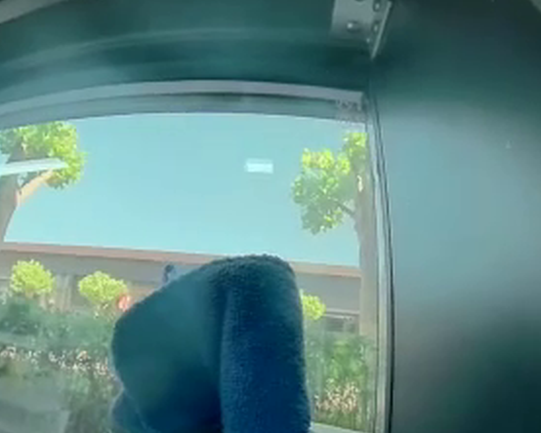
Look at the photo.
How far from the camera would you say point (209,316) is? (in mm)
97mm from the camera.
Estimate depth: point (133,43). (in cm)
I'd estimate 20cm.
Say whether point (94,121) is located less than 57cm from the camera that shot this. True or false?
true
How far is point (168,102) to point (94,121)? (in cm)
About 8cm.
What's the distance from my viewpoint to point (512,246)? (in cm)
It's about 8cm away.
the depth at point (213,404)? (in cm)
Point (213,404) sits about 8cm away.
